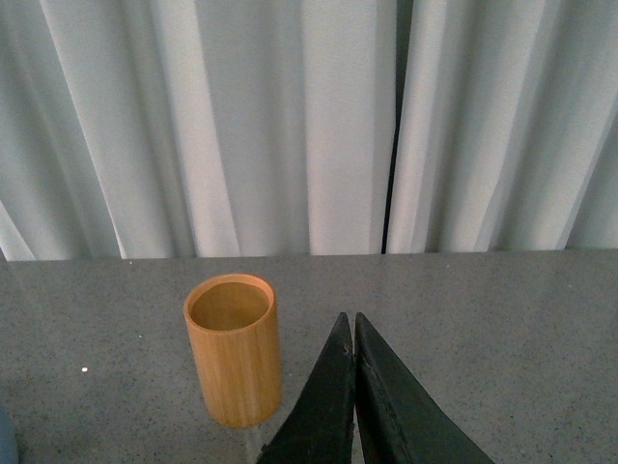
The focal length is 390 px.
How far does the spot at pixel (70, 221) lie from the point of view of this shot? 25.4 inches
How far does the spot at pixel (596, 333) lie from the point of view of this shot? 19.1 inches
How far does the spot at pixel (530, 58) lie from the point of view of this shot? 18.9 inches
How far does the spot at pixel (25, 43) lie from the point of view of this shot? 20.2 inches
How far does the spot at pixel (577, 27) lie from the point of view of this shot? 20.3 inches
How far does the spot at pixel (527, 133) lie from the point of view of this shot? 23.4 inches
